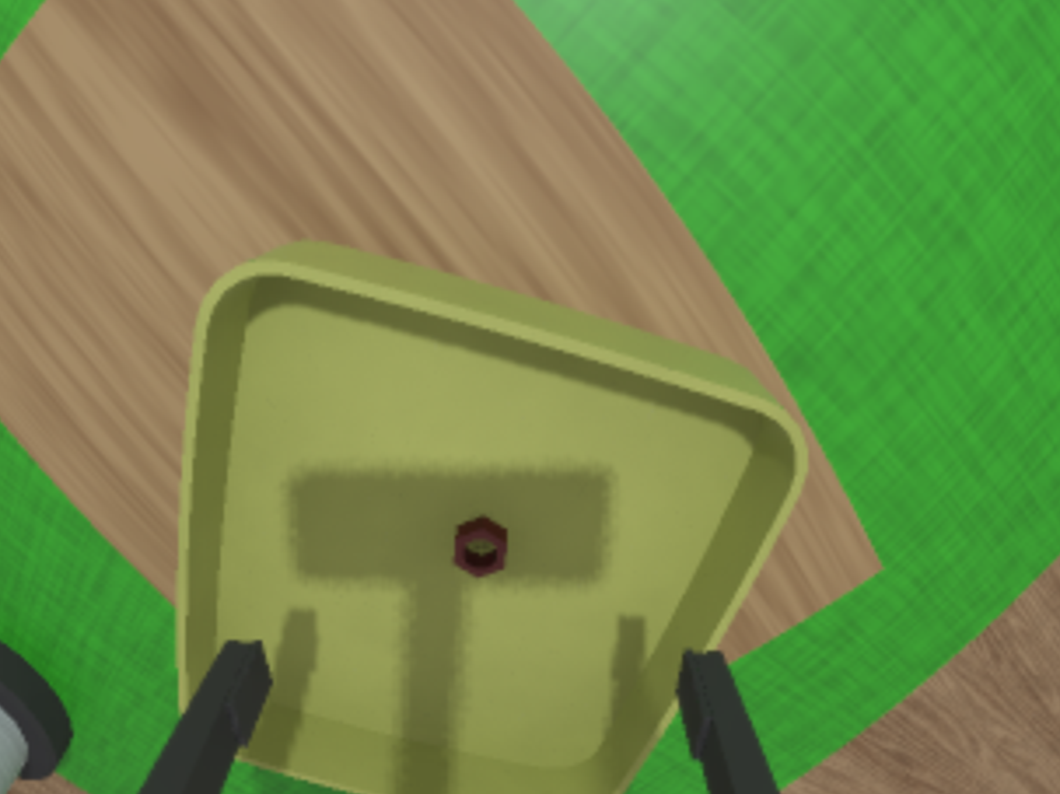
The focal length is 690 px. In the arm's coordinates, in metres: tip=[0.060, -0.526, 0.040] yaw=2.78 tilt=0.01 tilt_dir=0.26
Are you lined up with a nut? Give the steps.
Nut: at (481, 557)
Spot straight below the gripper: (485, 509)
Gap right in the picture ≈ -0.001 m
Gap up in the picture ≈ -0.017 m
Picture right, in the arm's axes = (cos(yaw), sin(yaw)) = (cos(2.78), sin(2.78)) = (-0.935, 0.354)
Picture up, in the arm's axes = (-sin(yaw), cos(yaw)) = (-0.354, -0.935)
Move = gap right × picture right + gap up × picture up = -0.001 × (-0.935, 0.354) + (-0.017) × (-0.354, -0.935) = (0.007, 0.016) m
Target = tip + move = (0.060, -0.526) + (0.007, 0.016) = (0.067, -0.510) m
Length of the move = √(0.007² + 0.016²) = 0.017 m
Lined up (within 0.02 m)? 0.017 < 0.02, so yes
